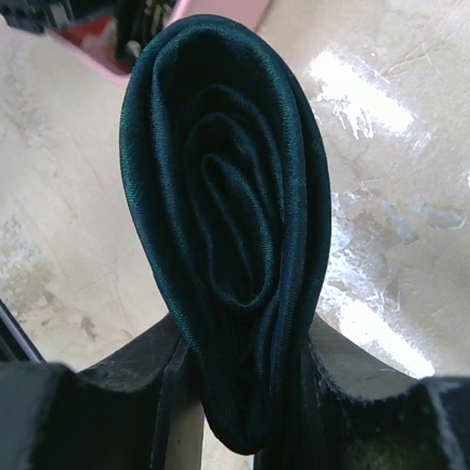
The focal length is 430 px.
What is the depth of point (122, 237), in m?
0.36
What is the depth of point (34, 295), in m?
0.42
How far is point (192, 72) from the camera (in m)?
0.10
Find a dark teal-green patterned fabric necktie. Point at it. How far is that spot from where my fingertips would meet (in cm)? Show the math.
Where the fingertips would meet: pixel (245, 293), depth ≈ 14.9 cm
Dark teal-green patterned fabric necktie: pixel (224, 161), depth ≈ 10.2 cm
Forward = object depth - fingertip depth = 10.2 - 14.9 = -4.7 cm
Right of the fingertips ≈ -0.4 cm
Down from the fingertips ≈ -3.7 cm
Straight-line distance = sqrt(forward^2 + right^2 + down^2) = sqrt((-4.7)^2 + (-0.4)^2 + (-3.7)^2) = 6.0 cm
